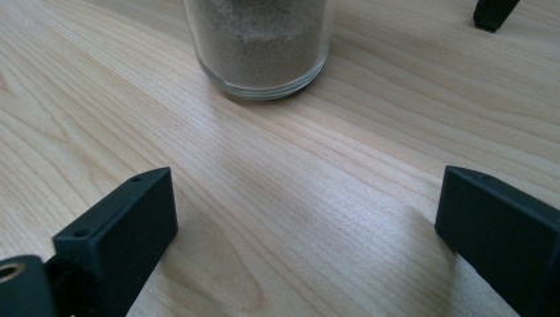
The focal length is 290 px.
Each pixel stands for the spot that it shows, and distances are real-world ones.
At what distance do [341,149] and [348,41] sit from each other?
71mm

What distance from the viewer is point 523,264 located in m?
0.058

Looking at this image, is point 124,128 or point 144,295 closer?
point 144,295

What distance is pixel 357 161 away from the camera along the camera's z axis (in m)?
0.110

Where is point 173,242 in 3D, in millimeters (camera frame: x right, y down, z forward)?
(-34, 27, 92)

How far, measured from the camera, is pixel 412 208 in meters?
0.100

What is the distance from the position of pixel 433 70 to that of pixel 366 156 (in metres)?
0.065

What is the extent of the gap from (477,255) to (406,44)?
11.8 centimetres

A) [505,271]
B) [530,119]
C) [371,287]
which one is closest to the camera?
[505,271]

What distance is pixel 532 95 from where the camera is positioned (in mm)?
130

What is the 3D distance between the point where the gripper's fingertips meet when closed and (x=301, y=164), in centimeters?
0.6

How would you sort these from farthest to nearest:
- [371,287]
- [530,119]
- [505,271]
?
[530,119] → [371,287] → [505,271]

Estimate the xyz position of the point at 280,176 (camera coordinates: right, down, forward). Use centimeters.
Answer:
(0.0, 0.7, 10.6)

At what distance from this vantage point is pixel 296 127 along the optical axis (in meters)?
0.118

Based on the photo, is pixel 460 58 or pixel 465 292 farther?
pixel 460 58

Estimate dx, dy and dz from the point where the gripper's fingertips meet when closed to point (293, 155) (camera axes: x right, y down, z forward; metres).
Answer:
(-0.003, -0.008, -0.001)

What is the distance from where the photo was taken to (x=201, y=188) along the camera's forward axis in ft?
0.336

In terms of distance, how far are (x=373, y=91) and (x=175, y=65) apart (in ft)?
0.311

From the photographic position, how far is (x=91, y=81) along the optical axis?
13.2cm

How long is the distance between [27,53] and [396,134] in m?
0.181

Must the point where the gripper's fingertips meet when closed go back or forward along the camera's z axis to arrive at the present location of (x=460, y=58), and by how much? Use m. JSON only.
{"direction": "forward", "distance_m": 0.032}

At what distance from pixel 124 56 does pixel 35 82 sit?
0.132ft

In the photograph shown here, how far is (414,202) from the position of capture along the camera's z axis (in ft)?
0.330

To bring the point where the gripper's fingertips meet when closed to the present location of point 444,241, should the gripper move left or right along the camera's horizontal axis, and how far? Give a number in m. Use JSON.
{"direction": "right", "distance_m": 0.041}

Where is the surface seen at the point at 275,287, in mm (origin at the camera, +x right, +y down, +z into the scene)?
(-1, 38, 85)

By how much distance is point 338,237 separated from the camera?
9.4 centimetres
